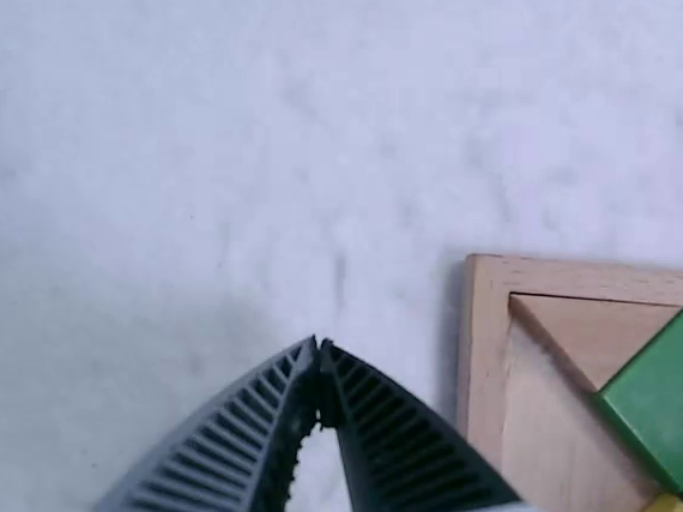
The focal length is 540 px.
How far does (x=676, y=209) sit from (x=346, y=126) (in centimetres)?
9.9

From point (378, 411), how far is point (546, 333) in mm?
63

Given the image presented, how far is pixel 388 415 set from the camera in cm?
9.9

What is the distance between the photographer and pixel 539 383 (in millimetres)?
145

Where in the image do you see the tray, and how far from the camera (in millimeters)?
[483, 332], 138 millimeters

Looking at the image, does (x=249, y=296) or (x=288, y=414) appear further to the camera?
(x=249, y=296)

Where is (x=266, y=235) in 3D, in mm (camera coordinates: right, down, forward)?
(-20, -5, 144)

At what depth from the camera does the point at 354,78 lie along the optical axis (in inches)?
5.93

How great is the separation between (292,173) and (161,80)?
0.042m

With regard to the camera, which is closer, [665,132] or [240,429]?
[240,429]

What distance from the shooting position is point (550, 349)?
143mm

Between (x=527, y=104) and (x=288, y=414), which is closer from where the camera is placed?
(x=288, y=414)

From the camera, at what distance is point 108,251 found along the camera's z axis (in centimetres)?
14.0

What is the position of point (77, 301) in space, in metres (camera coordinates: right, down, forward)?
(-0.067, 0.011, 0.138)

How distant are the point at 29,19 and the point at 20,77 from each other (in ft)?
0.051

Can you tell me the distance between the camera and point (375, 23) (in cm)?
15.3

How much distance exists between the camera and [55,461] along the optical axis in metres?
0.134

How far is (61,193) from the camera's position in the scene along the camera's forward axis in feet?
0.459
